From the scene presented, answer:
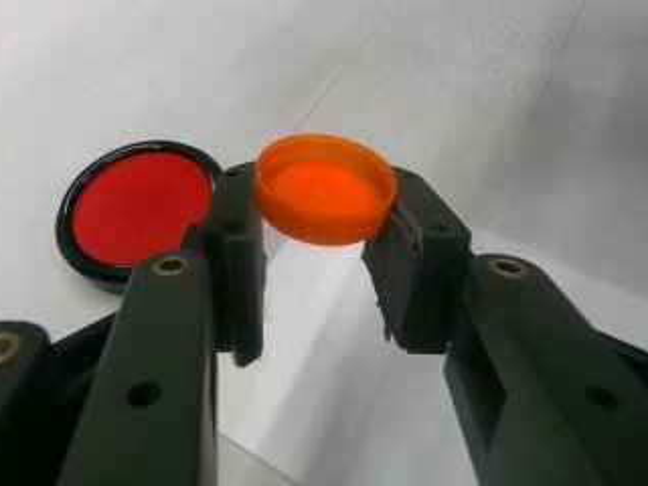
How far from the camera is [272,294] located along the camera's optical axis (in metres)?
0.16

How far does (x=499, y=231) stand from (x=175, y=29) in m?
0.21

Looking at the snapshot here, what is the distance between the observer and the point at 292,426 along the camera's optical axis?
0.14m

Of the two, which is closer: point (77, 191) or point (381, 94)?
point (77, 191)

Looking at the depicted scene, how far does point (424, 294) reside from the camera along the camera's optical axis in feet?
0.24

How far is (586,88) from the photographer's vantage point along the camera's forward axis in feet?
0.72

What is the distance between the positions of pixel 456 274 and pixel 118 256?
5.00 inches

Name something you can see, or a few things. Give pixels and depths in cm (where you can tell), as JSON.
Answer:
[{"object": "small orange cap", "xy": [325, 189]}, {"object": "red disc", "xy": [138, 207], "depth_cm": 16.7}]

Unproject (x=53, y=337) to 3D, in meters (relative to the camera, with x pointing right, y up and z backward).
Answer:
(-0.098, -0.034, -0.151)

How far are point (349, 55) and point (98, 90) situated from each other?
0.445ft

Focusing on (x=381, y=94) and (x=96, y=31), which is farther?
(x=96, y=31)

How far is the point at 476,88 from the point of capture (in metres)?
0.22

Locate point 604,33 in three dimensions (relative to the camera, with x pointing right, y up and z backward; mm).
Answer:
(146, 110, -242)

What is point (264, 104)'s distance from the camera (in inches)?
8.50

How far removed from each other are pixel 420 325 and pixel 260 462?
84mm

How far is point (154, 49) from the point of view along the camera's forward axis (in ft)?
0.80

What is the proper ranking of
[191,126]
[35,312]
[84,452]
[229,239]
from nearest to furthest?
[84,452], [229,239], [35,312], [191,126]

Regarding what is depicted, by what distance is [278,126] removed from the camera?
0.21m
